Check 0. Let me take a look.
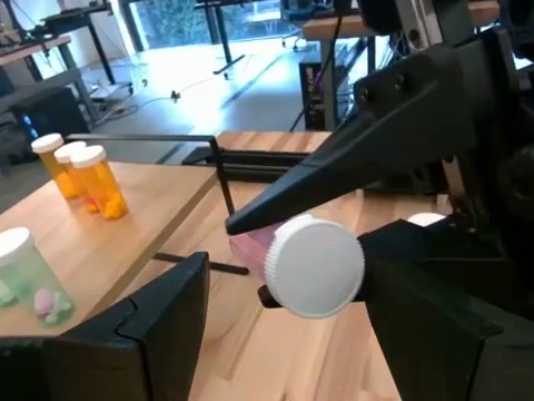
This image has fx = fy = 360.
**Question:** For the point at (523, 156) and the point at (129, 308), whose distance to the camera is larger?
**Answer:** The point at (523, 156)

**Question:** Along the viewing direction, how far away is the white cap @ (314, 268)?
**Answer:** Roughly 9.3 centimeters

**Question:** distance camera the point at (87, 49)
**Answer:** Roughly 391.5 centimeters

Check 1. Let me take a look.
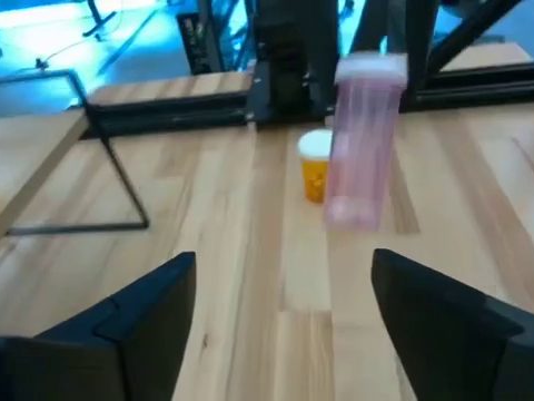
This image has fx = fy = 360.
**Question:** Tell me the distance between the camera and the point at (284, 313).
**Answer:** Roughly 30.1 centimeters

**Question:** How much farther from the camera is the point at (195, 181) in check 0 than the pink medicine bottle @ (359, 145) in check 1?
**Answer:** 20.6 centimeters

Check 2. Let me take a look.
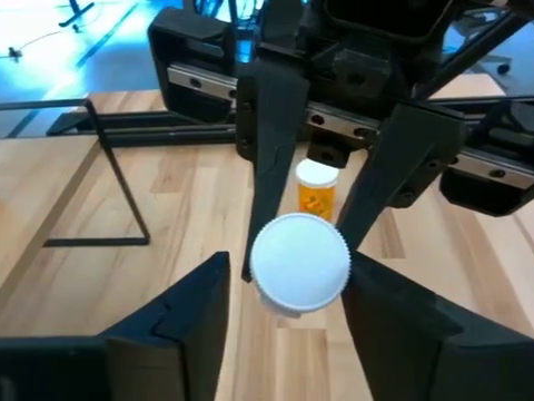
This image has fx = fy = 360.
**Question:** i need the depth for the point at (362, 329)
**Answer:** Roughly 8.9 centimeters

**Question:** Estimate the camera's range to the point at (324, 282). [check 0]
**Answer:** Roughly 9.4 centimeters

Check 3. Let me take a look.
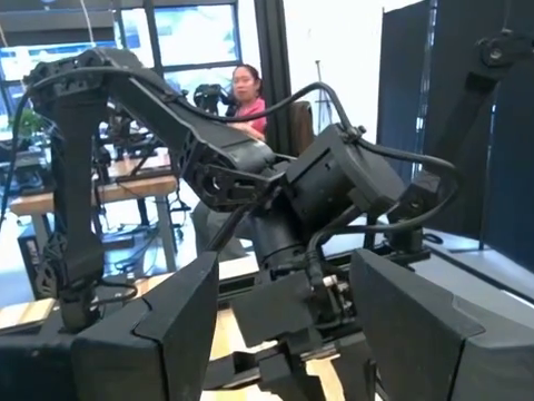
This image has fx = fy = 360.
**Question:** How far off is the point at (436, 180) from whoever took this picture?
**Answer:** Roughly 67.8 centimeters

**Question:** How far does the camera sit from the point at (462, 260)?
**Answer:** Roughly 250.5 centimeters

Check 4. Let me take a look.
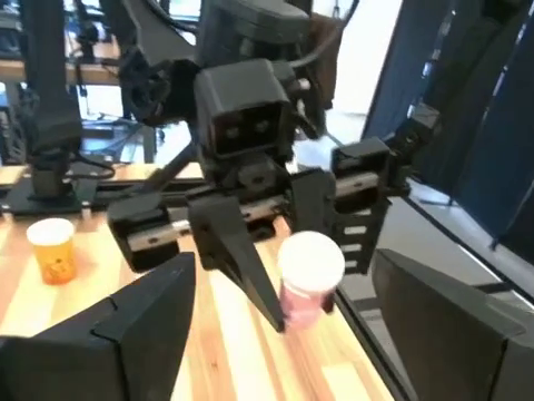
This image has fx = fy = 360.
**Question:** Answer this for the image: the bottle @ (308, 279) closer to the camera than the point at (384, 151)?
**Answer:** Yes

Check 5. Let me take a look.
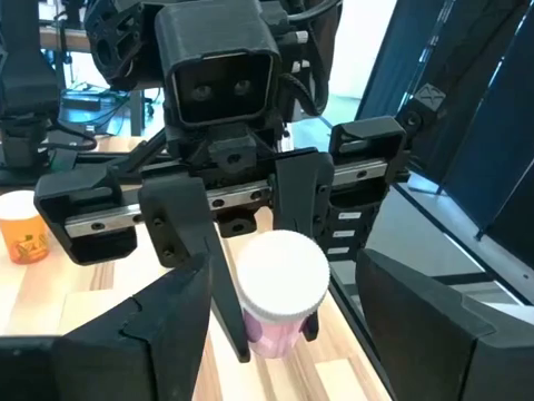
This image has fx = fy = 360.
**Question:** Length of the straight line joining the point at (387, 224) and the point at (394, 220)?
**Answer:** Roughly 7.0 centimeters

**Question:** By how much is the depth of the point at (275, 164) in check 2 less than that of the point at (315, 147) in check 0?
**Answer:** 53.3 centimeters

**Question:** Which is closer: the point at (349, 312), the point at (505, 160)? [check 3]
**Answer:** The point at (349, 312)

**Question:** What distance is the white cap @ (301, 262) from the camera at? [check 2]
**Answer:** Roughly 9.4 centimeters

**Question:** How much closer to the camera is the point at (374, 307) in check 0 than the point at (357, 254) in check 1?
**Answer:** 23.8 centimeters

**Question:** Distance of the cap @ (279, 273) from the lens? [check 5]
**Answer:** Roughly 10.2 centimeters

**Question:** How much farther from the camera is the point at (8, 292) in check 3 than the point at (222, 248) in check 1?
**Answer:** 204.1 centimeters

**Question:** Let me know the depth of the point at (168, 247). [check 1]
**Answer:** Roughly 37.1 centimeters

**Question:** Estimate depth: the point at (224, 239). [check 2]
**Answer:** Roughly 41.0 centimeters

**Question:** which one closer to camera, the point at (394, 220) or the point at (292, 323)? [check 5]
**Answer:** The point at (292, 323)

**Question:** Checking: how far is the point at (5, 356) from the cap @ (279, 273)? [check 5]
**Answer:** Roughly 7.4 centimeters

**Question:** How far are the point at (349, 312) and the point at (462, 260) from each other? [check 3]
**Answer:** Roughly 261.0 centimeters

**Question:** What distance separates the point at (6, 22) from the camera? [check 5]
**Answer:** Roughly 38.3 centimeters

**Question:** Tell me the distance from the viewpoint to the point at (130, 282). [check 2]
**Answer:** Roughly 37.3 centimeters

